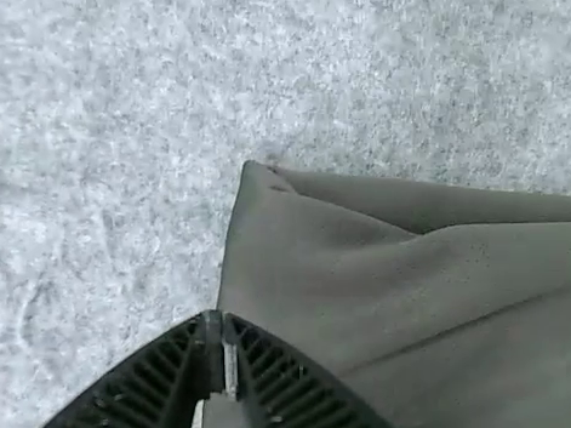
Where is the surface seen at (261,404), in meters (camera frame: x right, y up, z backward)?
(-0.004, -0.032, -0.093)

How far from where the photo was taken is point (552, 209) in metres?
0.179

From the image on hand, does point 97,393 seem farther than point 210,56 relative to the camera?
No

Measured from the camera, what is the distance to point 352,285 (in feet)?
0.549

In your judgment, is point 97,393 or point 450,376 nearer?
point 97,393

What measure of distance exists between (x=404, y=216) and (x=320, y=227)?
0.027 meters

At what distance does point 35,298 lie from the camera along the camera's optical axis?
15.7cm

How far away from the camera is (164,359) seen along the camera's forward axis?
0.107m

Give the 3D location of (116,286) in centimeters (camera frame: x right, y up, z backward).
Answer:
(-5.1, -2.2, -16.3)

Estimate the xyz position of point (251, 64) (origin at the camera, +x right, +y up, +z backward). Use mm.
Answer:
(-10, 45, -169)

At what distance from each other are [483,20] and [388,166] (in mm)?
56

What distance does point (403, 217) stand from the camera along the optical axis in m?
0.172

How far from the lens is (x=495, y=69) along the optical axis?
187 millimetres

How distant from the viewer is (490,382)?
0.179 meters

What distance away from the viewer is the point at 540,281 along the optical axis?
17.4 centimetres

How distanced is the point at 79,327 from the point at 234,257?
5.1 cm

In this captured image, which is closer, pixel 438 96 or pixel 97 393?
pixel 97 393

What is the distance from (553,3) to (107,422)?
0.186 meters

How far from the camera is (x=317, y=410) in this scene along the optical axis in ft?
0.300

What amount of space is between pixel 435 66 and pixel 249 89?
0.198 feet

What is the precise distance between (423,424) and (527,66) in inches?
4.75
